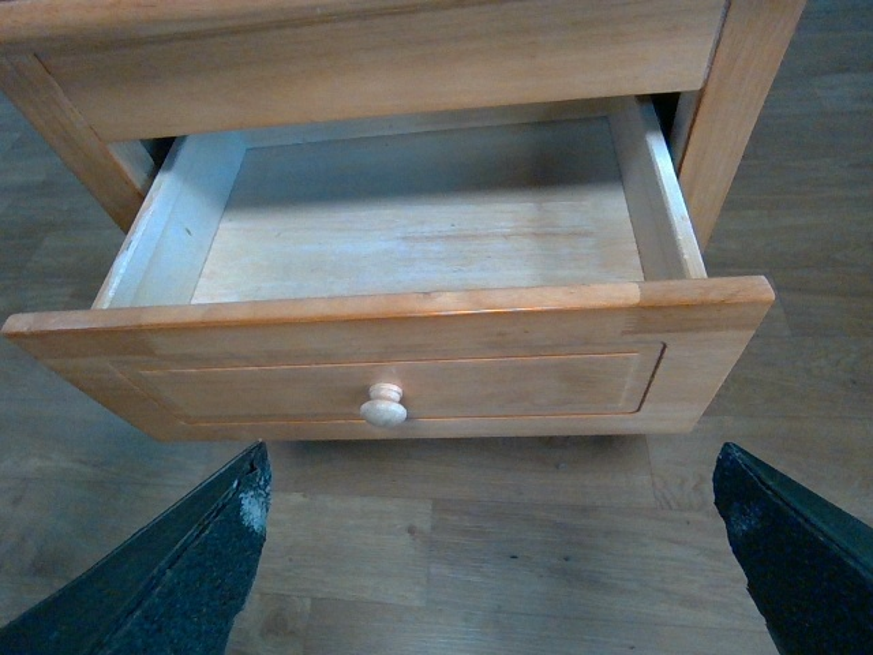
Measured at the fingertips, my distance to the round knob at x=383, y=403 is 201 mm.
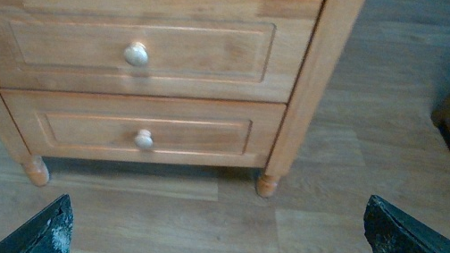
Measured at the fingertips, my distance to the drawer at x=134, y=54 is 300 mm.
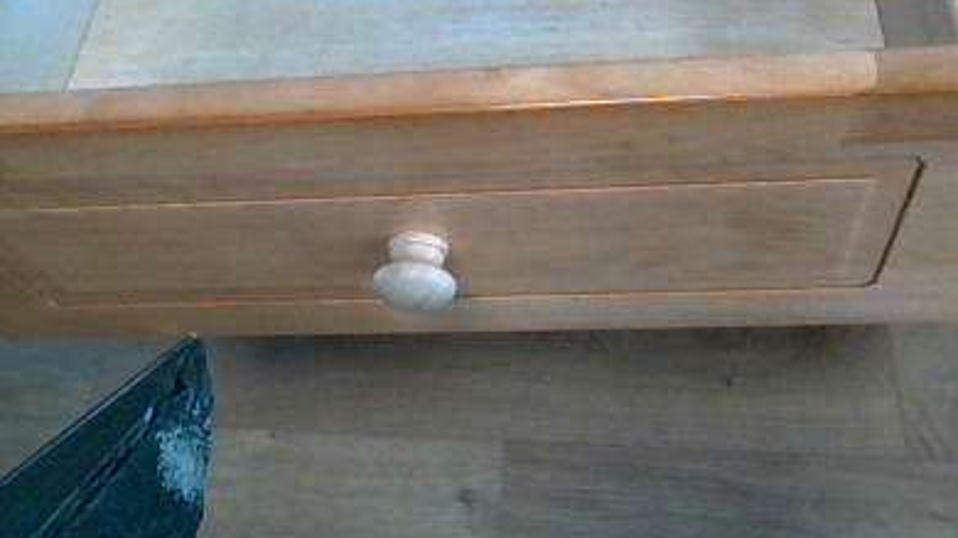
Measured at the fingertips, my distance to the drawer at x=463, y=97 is 150 mm.
